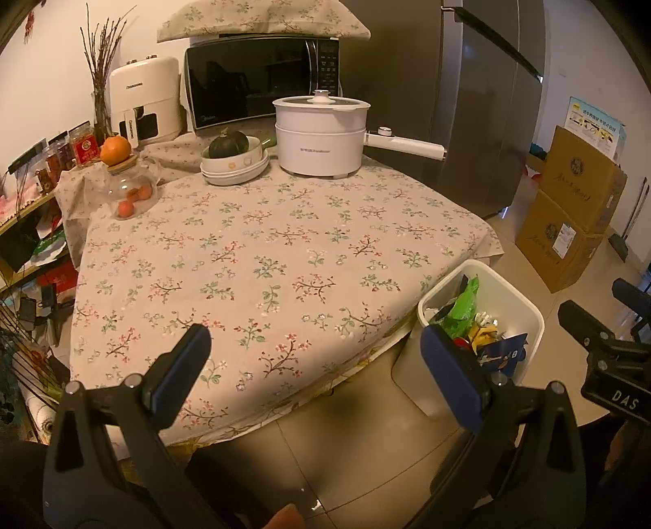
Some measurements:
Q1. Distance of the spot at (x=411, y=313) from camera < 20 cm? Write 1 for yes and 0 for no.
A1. 0

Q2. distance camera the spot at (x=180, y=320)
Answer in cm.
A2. It's roughly 27.6 cm from the lens.

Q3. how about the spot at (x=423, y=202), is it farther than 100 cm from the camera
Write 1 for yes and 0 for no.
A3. 0

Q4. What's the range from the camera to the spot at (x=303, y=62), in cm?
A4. Roughly 55.5 cm from the viewpoint.

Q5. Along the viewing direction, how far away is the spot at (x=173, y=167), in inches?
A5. Its depth is about 24.4 in.

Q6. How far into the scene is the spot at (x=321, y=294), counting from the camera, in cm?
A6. It's roughly 31.5 cm from the lens.

